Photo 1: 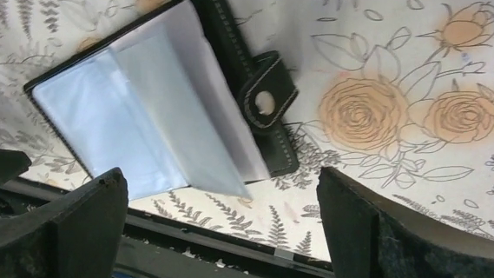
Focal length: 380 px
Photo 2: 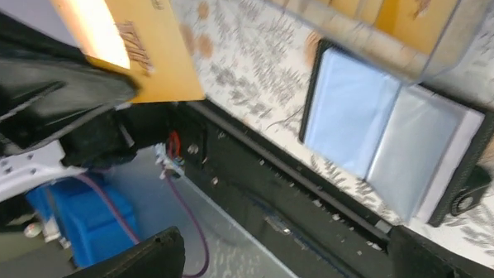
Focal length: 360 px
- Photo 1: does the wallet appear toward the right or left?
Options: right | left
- left
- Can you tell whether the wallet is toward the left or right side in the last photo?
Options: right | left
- right
